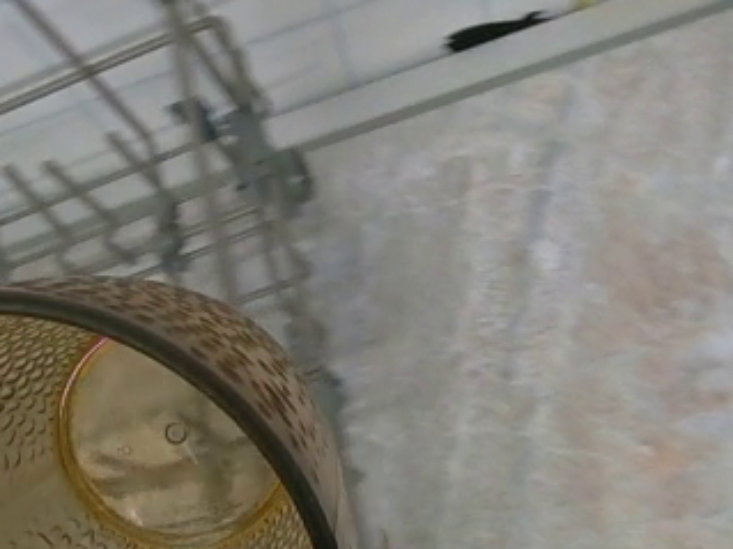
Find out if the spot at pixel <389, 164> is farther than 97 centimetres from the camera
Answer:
No.
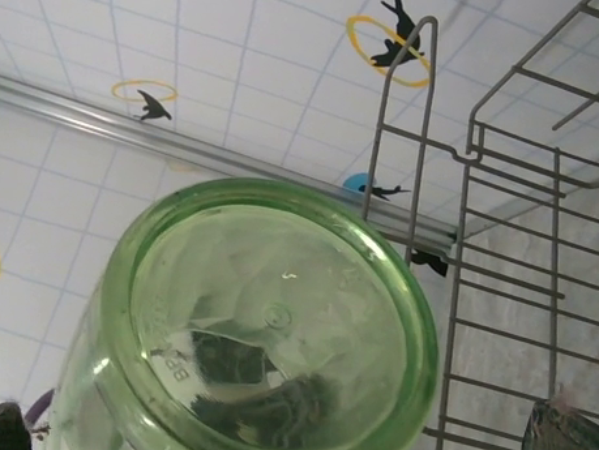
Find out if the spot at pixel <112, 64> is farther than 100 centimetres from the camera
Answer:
No.
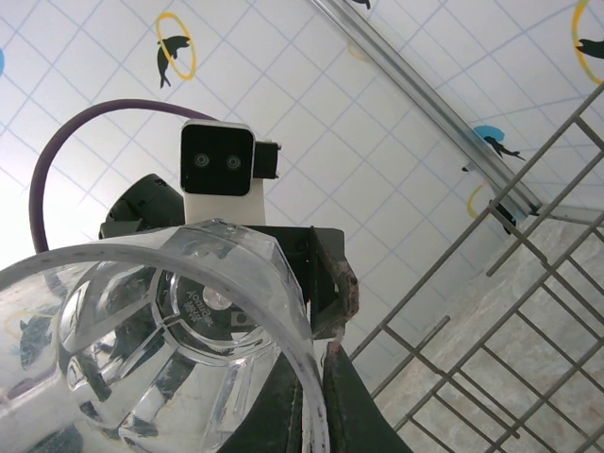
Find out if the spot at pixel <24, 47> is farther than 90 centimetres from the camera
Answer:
No.
